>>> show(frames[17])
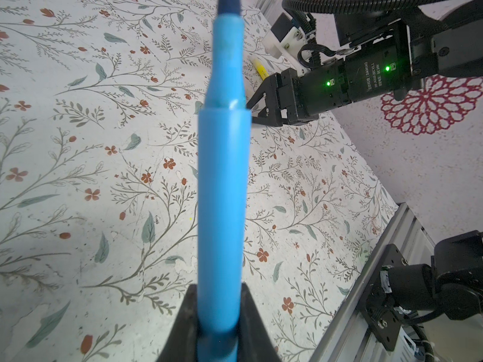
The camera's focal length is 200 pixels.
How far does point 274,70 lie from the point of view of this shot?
21.4 inches.

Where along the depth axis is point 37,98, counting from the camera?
7.8 inches.

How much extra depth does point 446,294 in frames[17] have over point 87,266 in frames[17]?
5.9 inches.

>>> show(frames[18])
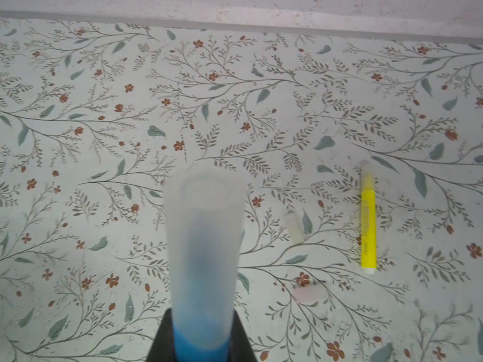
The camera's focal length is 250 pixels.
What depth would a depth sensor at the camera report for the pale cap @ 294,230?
13.4 inches.

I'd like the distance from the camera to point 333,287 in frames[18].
12.6 inches.

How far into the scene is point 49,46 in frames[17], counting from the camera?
9.0 inches.

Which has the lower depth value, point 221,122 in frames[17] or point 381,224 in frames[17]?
Point 221,122 in frames[17].

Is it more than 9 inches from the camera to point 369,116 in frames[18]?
Yes.

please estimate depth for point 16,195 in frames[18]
12.8 inches.

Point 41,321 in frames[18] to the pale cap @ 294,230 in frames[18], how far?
13.6 inches.

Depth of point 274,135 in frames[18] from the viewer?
15.2 inches.

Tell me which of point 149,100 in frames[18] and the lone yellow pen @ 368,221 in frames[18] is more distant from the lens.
Point 149,100 in frames[18].

